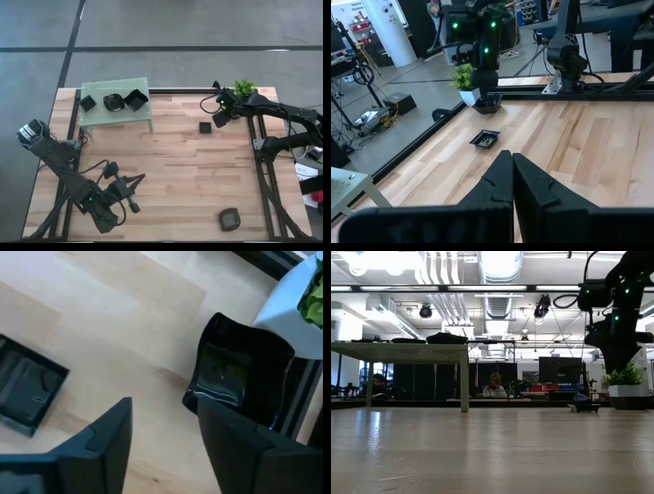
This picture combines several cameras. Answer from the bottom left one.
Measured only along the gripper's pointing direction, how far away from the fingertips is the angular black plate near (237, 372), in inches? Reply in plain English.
The approach-axis offset between the TCP and the angular black plate near (237, 372) is 4.3 inches.
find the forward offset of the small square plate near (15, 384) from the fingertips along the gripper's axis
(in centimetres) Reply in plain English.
Measured along the approach axis, the fingertips are short of the small square plate near (15, 384) by 6.7 centimetres.
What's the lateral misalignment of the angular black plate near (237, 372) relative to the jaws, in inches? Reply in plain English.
The lateral shift required before the jaws line up with the angular black plate near (237, 372) is 3.1 inches right.
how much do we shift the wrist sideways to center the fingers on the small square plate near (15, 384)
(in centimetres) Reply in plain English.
The lateral offset of the small square plate near (15, 384) from the gripper fingertips is 12.1 centimetres left.
